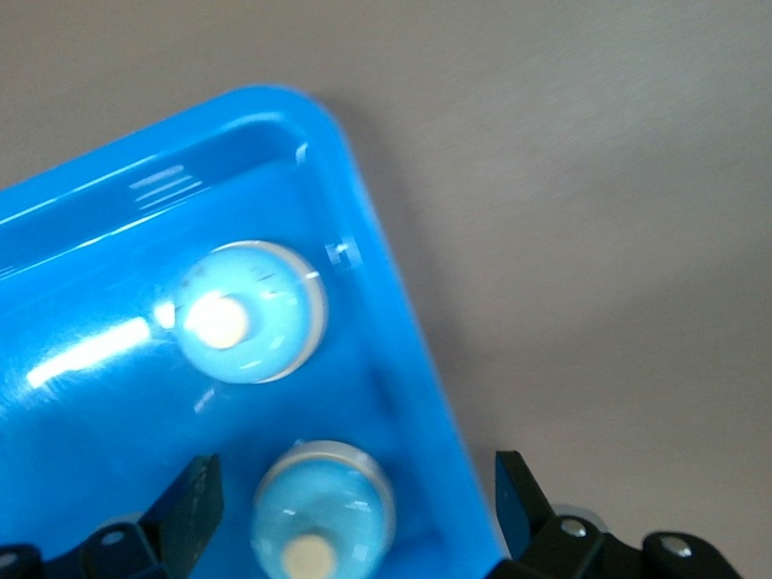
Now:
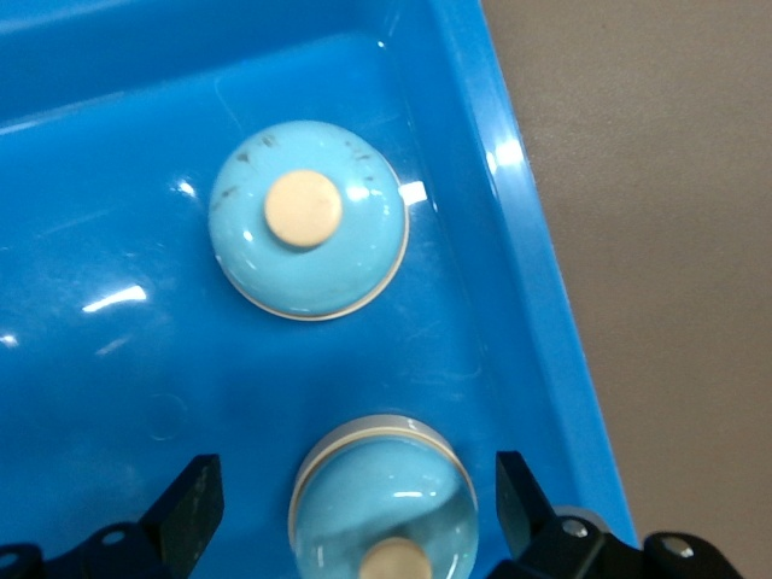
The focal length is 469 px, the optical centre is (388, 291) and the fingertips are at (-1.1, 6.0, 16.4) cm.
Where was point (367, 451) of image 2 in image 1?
[298, 471]
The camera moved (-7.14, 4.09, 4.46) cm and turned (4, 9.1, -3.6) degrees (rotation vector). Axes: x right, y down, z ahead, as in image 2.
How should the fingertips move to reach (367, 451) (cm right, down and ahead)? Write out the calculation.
Match in image 1: (298, 471)
Lens distortion: small
Without the rotation = (298, 471) rotated by (-4, -9.1, 3.6) degrees = (200, 510)
Parallax in x = 200 − 367 = -167 px
Pixels from centre = 200 − 388 = -188 px
Depth = (focal length × move right − pixels from centre × move ahead) ÷ parallax = (469 × (-7.14) − (-188) × 4.46) ÷ (-167) = (-3348.66 − (-838.48)) ÷ (-167) = -2510.18 ÷ (-167) = 15.0 cm
Right of the camera = (x − centre x) × depth ÷ focal length = (367 − 388) × 15.0 ÷ 469 = -0.7 cm
Down from the camera = (y − centre y) × depth ÷ focal length = (451 − 291) × 15.0 ÷ 469 = 5.1 cm
Offset = (right, down, depth) − fingertips = (-0.7, 5.1, 15.0) − (-1.1, 6.0, 16.4) = (0.4, -0.9, -1.4) cm
Is that point where the fingertips would close? yes
